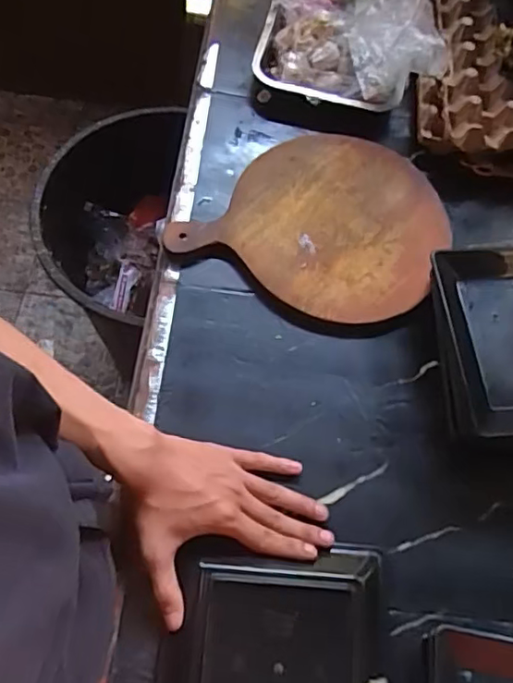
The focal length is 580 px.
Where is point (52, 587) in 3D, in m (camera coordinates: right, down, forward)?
(-0.121, 0.143, 0.360)

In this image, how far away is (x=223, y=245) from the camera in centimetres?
64.9

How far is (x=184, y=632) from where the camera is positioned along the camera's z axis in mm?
511

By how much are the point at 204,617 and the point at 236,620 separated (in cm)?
2.7

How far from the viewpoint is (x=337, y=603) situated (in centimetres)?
52.1

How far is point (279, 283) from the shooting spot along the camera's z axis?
636 millimetres

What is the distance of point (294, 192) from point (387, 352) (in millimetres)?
220

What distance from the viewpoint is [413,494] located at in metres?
0.582

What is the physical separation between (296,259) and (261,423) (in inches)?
7.42

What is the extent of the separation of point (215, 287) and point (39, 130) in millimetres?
1353

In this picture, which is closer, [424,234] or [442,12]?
[424,234]

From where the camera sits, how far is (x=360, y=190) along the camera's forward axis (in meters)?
0.683

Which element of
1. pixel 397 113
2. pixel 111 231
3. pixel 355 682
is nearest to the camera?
pixel 355 682

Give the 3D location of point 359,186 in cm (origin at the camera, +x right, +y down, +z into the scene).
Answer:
(12.5, -19.1, 68.5)

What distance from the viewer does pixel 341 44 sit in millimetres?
722

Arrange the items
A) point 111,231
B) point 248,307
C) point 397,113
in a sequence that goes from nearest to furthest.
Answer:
point 248,307
point 397,113
point 111,231

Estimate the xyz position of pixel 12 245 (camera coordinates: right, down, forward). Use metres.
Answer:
(-0.667, -0.269, 1.563)

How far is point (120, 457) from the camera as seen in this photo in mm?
498

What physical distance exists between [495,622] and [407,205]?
43.9cm

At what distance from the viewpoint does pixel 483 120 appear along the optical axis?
2.291 feet

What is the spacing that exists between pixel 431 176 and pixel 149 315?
0.398 meters

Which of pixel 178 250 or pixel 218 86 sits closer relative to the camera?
pixel 178 250

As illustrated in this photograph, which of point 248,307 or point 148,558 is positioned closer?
point 148,558
